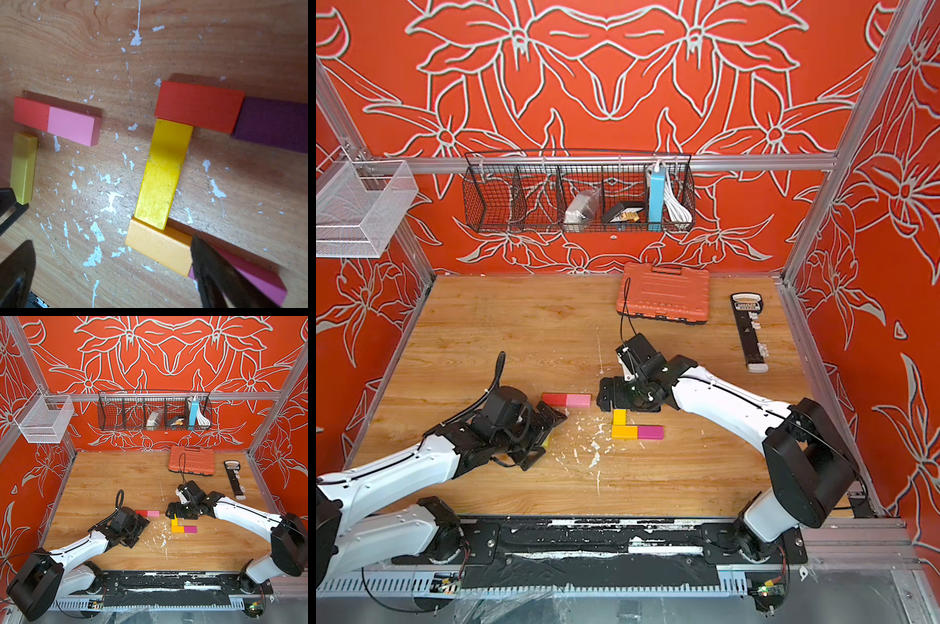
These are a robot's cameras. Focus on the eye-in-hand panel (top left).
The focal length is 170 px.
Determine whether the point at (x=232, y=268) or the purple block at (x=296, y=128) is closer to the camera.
point at (x=232, y=268)

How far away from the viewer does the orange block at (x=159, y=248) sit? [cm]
16.6

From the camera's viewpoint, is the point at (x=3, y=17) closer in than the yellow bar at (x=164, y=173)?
No

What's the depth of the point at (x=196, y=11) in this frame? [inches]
5.9

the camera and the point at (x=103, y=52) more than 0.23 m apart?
No

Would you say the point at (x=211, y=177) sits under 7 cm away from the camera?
No

